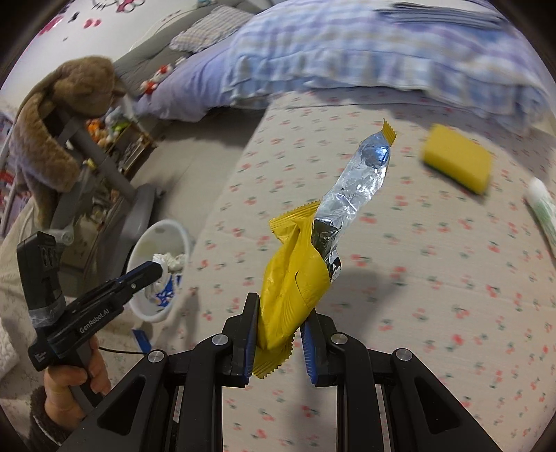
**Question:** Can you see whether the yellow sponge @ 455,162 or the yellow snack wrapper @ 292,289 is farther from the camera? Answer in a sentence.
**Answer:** Between the yellow sponge @ 455,162 and the yellow snack wrapper @ 292,289, the one lying at greater depth is the yellow sponge.

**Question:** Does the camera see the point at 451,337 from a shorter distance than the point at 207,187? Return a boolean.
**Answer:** true

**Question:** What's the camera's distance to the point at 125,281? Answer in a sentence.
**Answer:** The depth of the point at 125,281 is 6.5 inches.

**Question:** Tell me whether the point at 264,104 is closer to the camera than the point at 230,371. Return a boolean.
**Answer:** false

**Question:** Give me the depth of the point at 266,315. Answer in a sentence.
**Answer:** The camera sees the point at 266,315 at a depth of 3.6 inches.

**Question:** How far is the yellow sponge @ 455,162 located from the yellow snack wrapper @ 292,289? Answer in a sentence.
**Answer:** Measured in 3D, the distance from the yellow sponge @ 455,162 to the yellow snack wrapper @ 292,289 is 8.7 inches.

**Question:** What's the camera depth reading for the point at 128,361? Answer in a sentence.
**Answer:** The point at 128,361 is at a depth of 19.5 inches.

